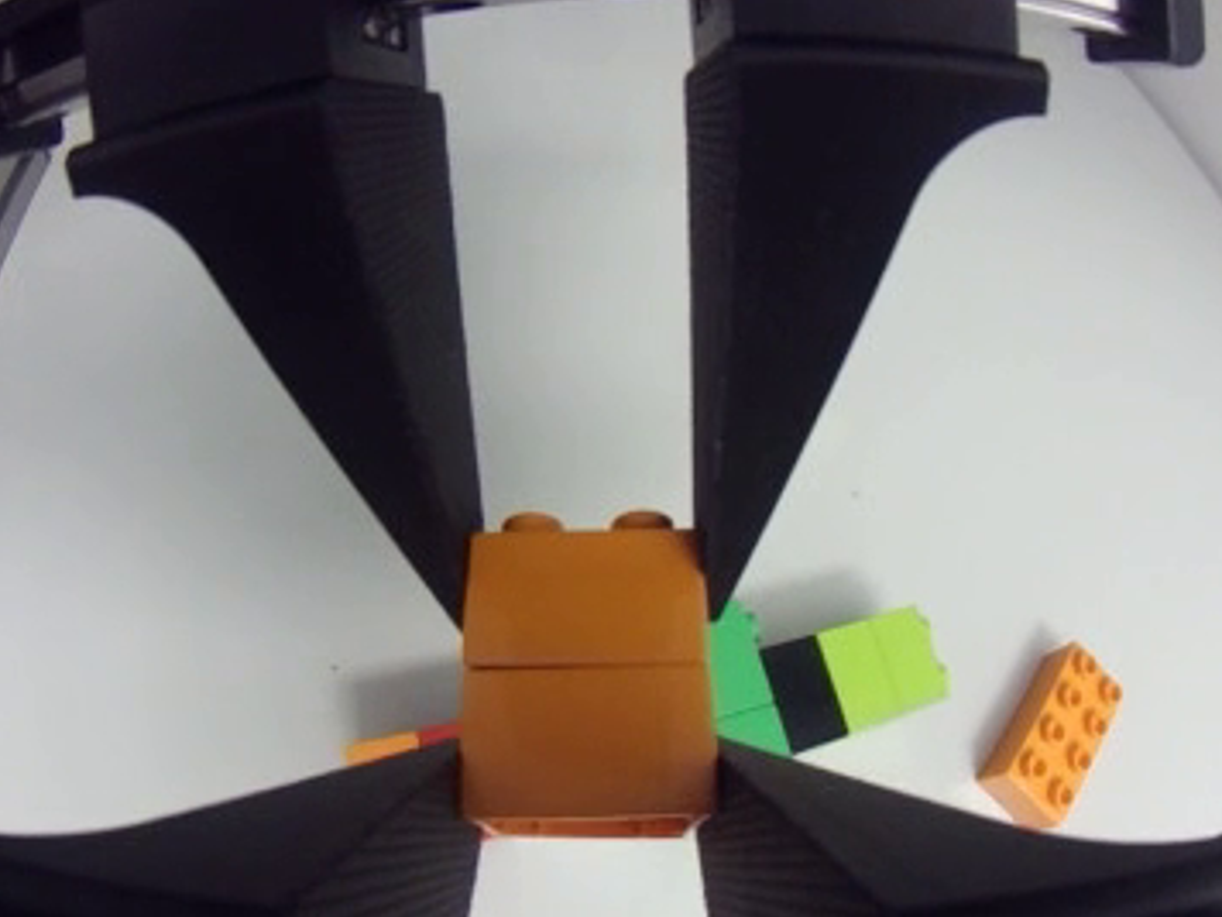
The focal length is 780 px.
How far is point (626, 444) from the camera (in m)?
0.271
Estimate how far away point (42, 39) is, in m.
0.065
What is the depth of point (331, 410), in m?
0.082
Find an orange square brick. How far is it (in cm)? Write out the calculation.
Position in the image: (585, 740)
Endpoints: (461, 748), (715, 748)
Span in the image = 715 - 461 = 254 px
Real span ≈ 3.3 cm
Distance from the camera = focal length · real span / span in the image = 780 · 3.3 / 254 = 10.1 cm
